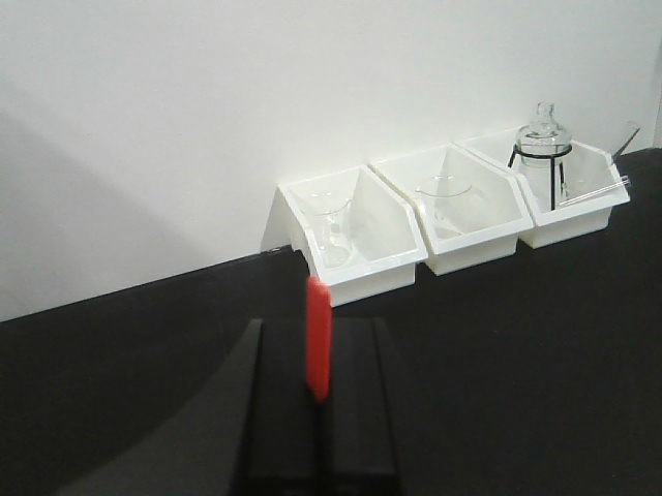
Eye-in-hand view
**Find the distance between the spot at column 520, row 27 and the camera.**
About 83.6 cm.

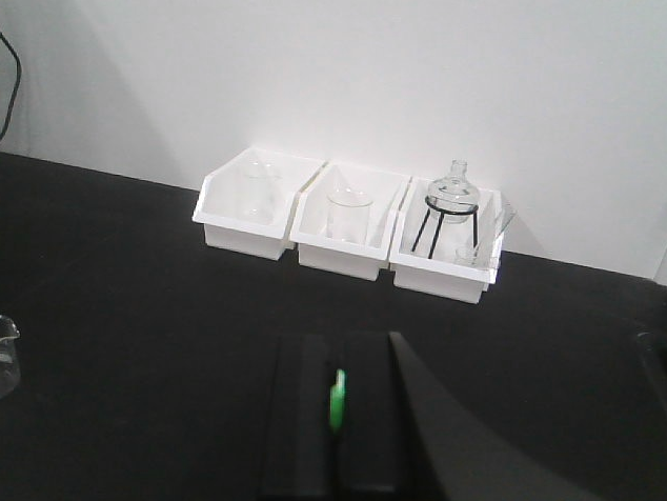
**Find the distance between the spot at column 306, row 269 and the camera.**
About 82.6 cm.

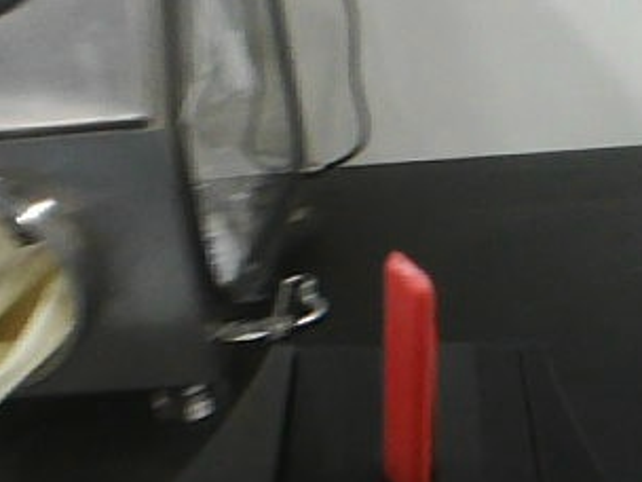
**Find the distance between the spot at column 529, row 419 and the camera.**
About 10.2 cm.

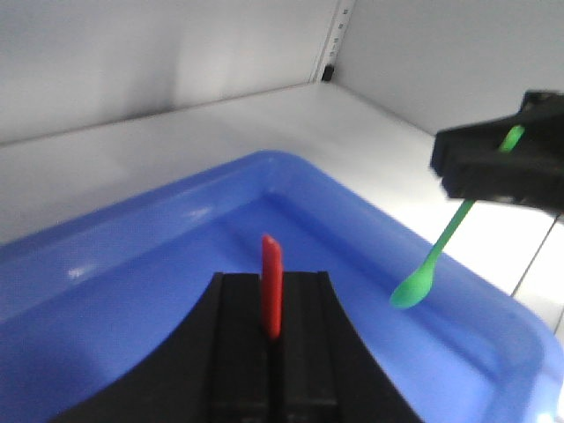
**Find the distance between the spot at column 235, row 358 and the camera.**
About 8.3 cm.

